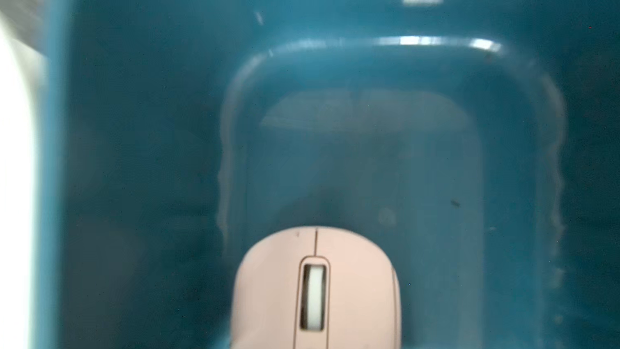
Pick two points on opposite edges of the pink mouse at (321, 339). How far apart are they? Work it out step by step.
Actual size ~ 5.8 cm
Edge pixels: (231, 339), (400, 339)
Apparent size = 400 - 231 = 169 px
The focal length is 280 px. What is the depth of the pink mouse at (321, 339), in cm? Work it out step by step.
Depth = focal length * actual size / apparent size = 280 * 5.8 / 169 = 9.6 cm
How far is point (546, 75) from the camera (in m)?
0.108
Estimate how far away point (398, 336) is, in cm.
9.5
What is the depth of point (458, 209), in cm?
11.6
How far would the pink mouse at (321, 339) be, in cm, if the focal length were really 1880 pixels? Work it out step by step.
Depth = focal length * actual size / apparent size = 1880 * 5.8 / 169 = 64.5 cm
